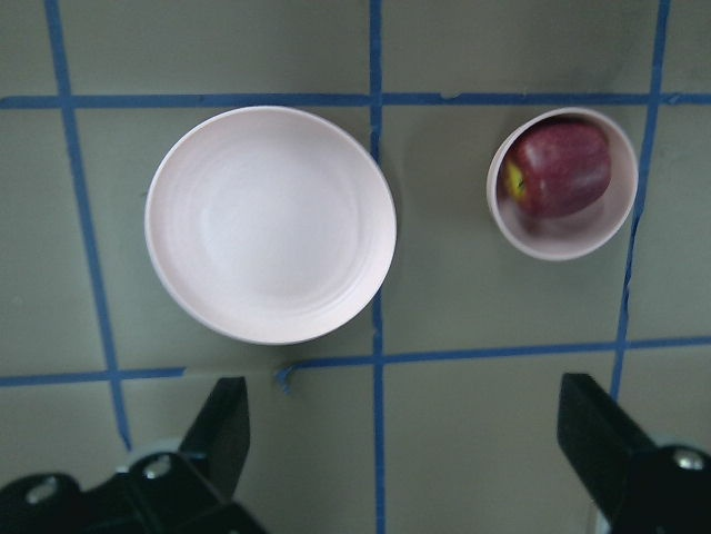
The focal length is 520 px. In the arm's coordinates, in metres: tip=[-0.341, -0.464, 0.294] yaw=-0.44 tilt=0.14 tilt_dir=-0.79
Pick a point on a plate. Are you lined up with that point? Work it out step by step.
Plate: at (270, 210)
Where the gripper would land: (341, 225)
Gap right in the picture ≈ -0.058 m
Gap up in the picture ≈ 0.016 m
Picture right, in the arm's axes = (cos(yaw), sin(yaw)) = (cos(-0.44), sin(-0.44)) = (0.905, -0.426)
Picture up, in the arm's axes = (-sin(yaw), cos(yaw)) = (0.426, 0.905)
Move = gap right × picture right + gap up × picture up = -0.058 × (0.905, -0.426) + 0.016 × (0.426, 0.905) = (-0.046, 0.039) m
Goal = tip + move = (-0.341, -0.464) + (-0.046, 0.039) = (-0.387, -0.425) m
Length of the move = √((-0.046)² + 0.039²) = 0.060 m
Lined up (within 0.02 m)? 0.060 ≥ 0.02, so no
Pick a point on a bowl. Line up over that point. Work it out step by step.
Bowl: at (571, 236)
Where the gripper would land: (341, 225)
Gap right in the picture ≈ 0.194 m
Gap up in the picture ≈ -0.013 m
Picture right, in the arm's axes = (cos(yaw), sin(yaw)) = (cos(-0.44), sin(-0.44)) = (0.905, -0.426)
Picture up, in the arm's axes = (-sin(yaw), cos(yaw)) = (0.426, 0.905)
Move = gap right × picture right + gap up × picture up = 0.194 × (0.905, -0.426) + (-0.013) × (0.426, 0.905) = (0.170, -0.094) m
Goal = tip + move = (-0.341, -0.464) + (0.170, -0.094) = (-0.171, -0.558) m
Length of the move = √(0.170² + (-0.094)²) = 0.194 m
Lined up already (within 0.02 m)? 0.194 ≥ 0.02, so no
